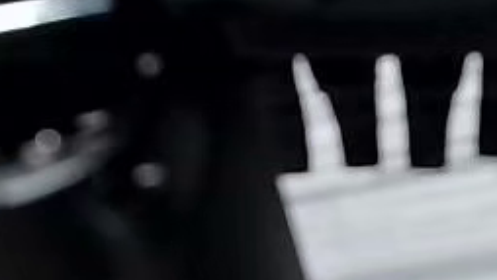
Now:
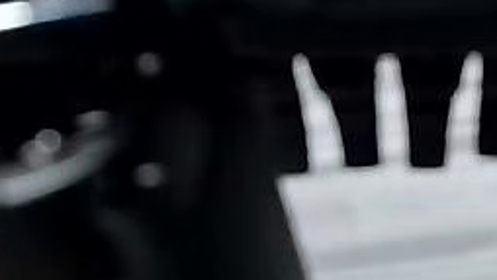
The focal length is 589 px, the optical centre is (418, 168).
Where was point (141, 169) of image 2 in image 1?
on the gripper
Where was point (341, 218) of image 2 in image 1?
hidden
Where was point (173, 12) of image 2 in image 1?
on the gripper
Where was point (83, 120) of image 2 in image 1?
on the gripper
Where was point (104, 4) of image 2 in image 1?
on the gripper
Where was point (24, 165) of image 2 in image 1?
on the gripper
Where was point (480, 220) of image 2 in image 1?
[405, 258]
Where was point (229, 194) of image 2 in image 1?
on the gripper
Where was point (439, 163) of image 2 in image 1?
on the gripper
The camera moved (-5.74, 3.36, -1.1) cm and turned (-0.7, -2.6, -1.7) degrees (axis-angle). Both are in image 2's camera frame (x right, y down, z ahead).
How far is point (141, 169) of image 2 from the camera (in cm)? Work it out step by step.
Same point in image 1: it moves with the camera, so can't triangulate
Estimated depth ≈ 6.6 cm
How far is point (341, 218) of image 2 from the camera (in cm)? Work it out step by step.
Same point in image 1: hidden, so can't triangulate
Estimated depth ≈ 70.4 cm
